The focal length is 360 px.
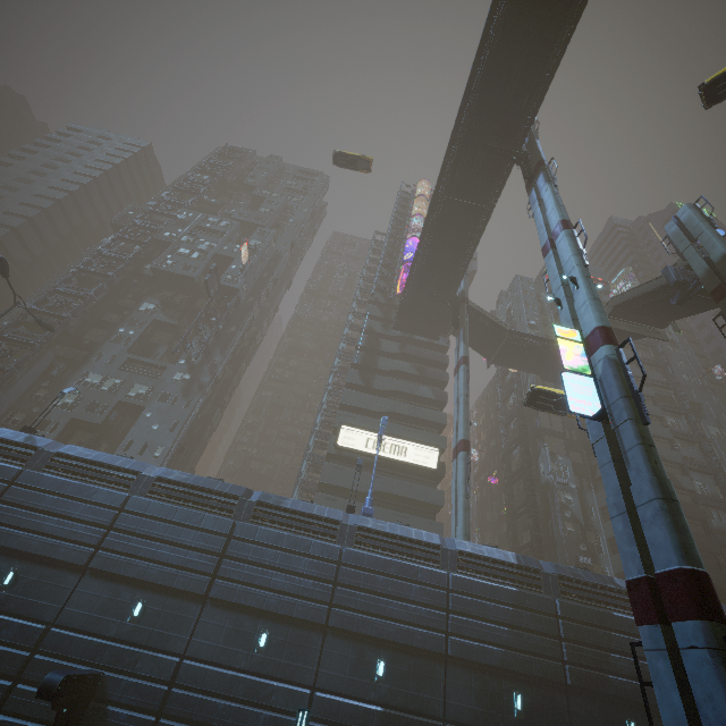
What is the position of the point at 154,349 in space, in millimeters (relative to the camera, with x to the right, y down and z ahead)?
(-25894, -1623, 45156)

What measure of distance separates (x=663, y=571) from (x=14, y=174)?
92.7 metres

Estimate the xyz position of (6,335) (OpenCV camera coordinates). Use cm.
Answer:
(-3765, -293, 3831)

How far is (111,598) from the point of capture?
674 inches

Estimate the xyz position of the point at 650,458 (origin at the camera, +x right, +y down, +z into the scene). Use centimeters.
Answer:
(878, 293, 1108)

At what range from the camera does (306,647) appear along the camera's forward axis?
17094 mm

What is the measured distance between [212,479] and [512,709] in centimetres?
1915

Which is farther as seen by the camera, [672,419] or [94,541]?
[672,419]

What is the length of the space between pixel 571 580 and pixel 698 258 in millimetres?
22114

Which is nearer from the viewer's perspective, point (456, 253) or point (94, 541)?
point (94, 541)

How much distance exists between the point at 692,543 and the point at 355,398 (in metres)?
32.2

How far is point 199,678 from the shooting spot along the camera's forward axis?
1570cm

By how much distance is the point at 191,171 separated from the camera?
7125 cm

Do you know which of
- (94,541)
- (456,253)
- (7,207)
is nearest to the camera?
(94,541)

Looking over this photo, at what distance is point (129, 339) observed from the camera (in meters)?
43.9

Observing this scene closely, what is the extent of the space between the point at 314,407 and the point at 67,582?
176 feet

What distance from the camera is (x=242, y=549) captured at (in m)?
19.0

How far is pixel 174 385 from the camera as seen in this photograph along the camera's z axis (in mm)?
40750

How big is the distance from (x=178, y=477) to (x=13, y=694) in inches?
396

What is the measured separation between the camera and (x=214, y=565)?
60.4 feet

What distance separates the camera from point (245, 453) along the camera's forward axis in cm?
6275

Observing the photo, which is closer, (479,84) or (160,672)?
(160,672)

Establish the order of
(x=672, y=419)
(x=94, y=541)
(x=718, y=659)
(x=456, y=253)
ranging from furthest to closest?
1. (x=672, y=419)
2. (x=456, y=253)
3. (x=94, y=541)
4. (x=718, y=659)
